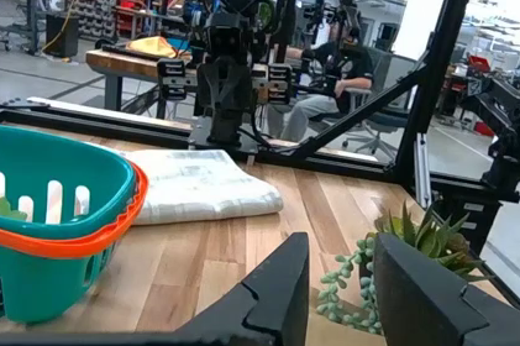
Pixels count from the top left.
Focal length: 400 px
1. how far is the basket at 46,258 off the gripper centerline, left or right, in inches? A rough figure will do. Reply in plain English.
Taken left-right from the claw, the basket at 46,258 is located 7 inches left.
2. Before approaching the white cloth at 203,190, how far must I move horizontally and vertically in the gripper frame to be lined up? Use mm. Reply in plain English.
The alignment correction needed for the white cloth at 203,190 in gripper coordinates is 155 millimeters left and 133 millimeters down.
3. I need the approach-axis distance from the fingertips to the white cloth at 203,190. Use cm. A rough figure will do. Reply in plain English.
Along the tool axis, the white cloth at 203,190 sits beyond the tool tip by 40 centimeters.
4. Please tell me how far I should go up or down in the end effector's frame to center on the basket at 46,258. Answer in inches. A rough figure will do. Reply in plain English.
In the gripper frame, the vertical correction needed to align with the basket at 46,258 is 3 inches down.
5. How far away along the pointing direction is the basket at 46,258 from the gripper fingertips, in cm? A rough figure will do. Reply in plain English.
For the fingertips to be even with the basket at 46,258, the arm must advance 14 centimeters.
